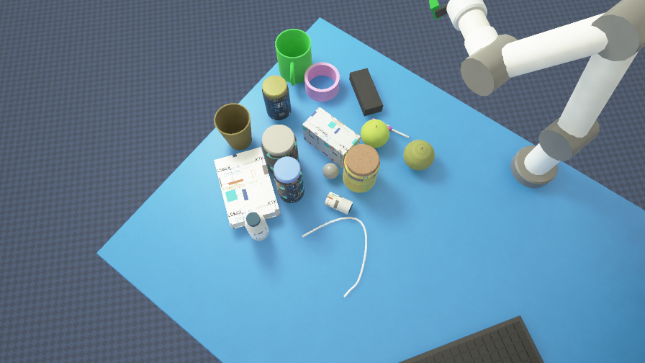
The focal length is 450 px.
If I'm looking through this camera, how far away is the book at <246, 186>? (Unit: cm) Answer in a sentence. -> That's 107.2 cm.
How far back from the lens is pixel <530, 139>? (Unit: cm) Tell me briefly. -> Approximately 215.6 cm.
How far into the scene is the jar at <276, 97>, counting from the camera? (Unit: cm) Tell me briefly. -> Looks like 107.7 cm.
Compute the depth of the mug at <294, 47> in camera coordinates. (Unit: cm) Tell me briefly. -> 121.8 cm or so.
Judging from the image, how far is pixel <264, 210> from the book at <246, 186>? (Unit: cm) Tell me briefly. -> About 7.5 cm.
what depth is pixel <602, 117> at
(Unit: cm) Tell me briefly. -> Approximately 219.9 cm.
